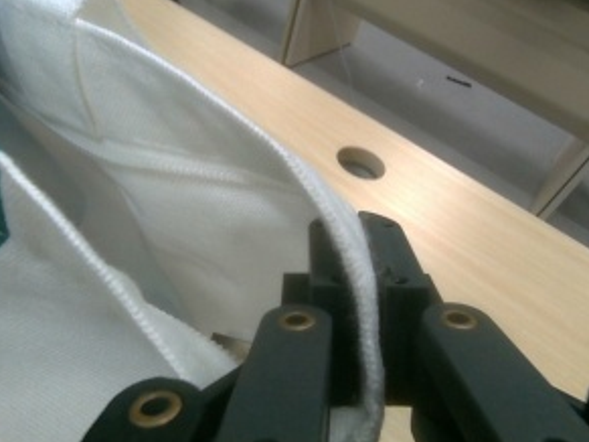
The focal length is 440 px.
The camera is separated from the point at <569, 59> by 1269mm.
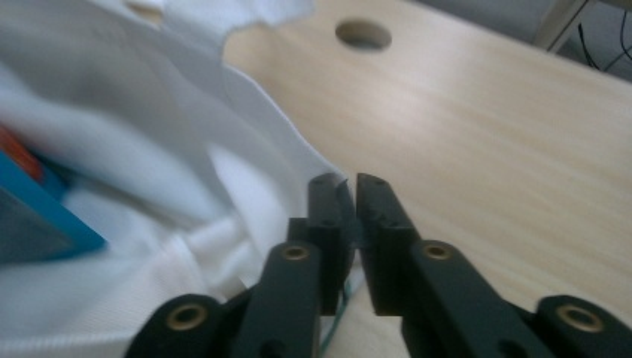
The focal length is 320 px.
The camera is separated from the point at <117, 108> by 191mm.
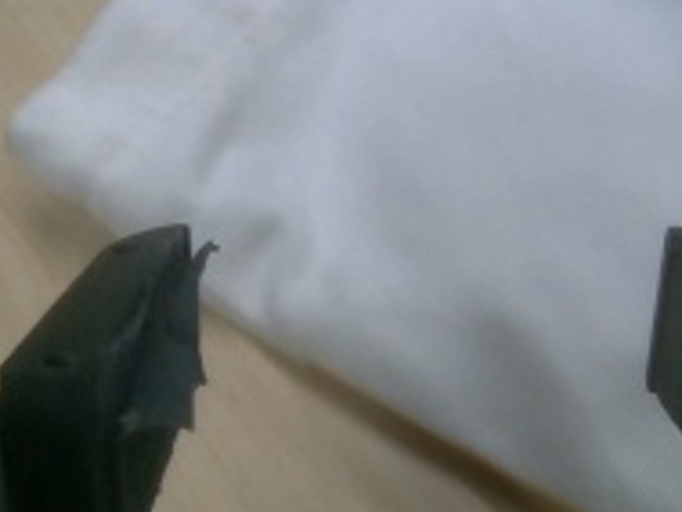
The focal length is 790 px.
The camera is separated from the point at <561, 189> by 163mm.
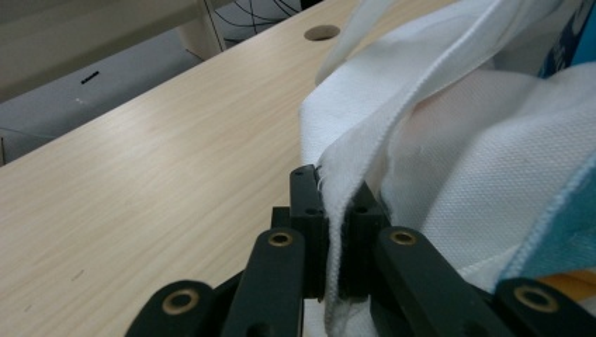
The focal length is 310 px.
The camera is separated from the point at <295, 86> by 360mm.
